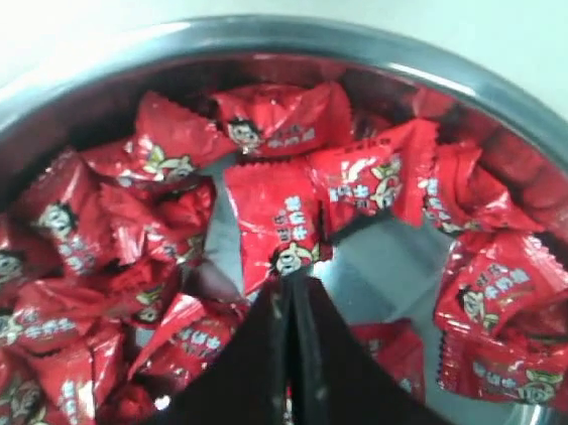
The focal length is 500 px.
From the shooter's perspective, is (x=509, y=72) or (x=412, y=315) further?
(x=412, y=315)

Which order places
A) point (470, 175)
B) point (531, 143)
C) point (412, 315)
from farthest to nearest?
point (412, 315) > point (470, 175) > point (531, 143)

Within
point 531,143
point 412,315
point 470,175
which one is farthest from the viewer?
point 412,315

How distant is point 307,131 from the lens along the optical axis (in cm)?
14.1

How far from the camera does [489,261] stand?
0.492 ft

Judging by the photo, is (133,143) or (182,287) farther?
(182,287)

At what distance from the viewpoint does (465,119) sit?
124 millimetres

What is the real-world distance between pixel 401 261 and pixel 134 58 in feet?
0.34

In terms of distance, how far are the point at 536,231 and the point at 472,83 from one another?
55 mm

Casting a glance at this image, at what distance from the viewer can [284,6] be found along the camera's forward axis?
0.476 feet

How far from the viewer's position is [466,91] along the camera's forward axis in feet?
0.37

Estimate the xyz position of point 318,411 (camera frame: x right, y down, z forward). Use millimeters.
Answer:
(5, 26, 67)

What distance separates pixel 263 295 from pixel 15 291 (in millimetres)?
91

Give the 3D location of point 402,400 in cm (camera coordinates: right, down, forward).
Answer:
(1.6, 2.6, 7.1)

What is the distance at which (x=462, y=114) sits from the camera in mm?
123

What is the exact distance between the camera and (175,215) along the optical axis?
0.482 ft

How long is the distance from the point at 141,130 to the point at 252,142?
0.03 meters

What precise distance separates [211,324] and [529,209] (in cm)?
9.8

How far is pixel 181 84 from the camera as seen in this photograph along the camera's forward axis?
132 millimetres

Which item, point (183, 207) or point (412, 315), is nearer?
point (183, 207)

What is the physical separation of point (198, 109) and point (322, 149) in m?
0.04

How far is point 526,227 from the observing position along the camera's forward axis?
0.14 m

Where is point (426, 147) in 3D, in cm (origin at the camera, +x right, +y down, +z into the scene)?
(4.0, -1.8, 13.8)
